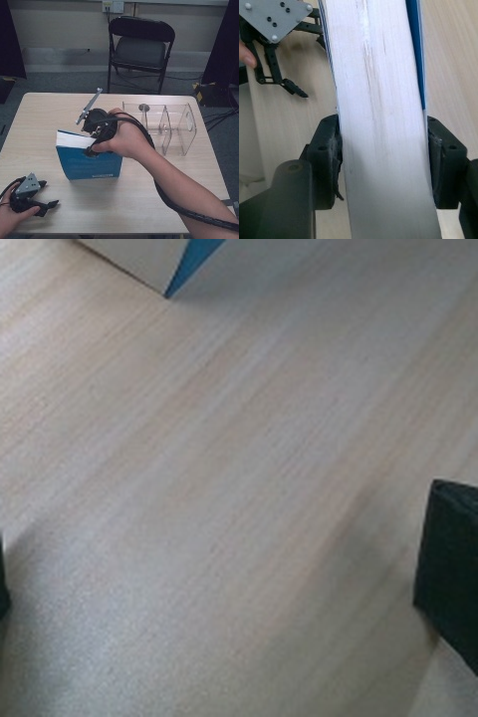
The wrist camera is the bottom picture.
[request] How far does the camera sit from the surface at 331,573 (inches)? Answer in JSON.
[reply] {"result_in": 4.4}
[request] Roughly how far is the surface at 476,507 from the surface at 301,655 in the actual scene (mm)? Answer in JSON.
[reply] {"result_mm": 41}
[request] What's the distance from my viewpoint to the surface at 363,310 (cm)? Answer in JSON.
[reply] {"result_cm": 14.7}
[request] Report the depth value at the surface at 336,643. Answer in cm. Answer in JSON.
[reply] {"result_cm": 10.5}
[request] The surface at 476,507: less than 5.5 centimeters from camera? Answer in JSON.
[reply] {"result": false}
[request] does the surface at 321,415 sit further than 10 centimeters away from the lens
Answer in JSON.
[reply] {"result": true}
